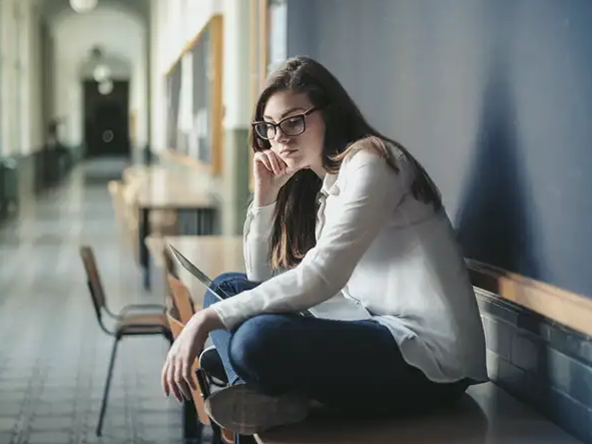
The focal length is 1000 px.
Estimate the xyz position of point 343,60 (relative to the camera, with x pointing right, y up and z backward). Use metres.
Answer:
(0.18, 0.62, -3.86)

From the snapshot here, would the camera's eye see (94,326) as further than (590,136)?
Yes

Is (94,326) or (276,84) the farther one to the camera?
(94,326)

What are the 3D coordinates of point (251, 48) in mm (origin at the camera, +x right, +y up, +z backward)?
(-280, 1100, -6327)

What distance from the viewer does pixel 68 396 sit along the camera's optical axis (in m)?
4.63

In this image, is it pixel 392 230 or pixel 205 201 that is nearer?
pixel 392 230

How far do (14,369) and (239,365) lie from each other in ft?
11.7

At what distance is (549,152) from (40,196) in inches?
679

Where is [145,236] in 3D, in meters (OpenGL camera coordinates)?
(-1.24, -0.12, -8.26)

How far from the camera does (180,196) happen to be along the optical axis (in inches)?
333

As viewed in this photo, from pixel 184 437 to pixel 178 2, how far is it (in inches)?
385

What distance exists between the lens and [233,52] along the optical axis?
23.8 ft

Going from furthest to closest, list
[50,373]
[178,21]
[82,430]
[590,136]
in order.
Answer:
[178,21] > [50,373] > [82,430] > [590,136]

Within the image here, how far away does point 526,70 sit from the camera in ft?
7.10

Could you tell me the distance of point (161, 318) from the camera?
174 inches

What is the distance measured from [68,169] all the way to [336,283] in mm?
28433

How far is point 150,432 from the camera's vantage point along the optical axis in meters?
4.09

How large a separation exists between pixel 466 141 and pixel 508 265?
398 mm

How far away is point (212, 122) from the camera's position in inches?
324

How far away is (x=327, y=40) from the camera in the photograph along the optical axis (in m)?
4.14

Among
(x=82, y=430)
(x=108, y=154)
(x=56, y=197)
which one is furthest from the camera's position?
(x=108, y=154)

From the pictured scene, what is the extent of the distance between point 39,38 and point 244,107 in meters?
16.0

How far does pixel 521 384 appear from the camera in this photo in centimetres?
221
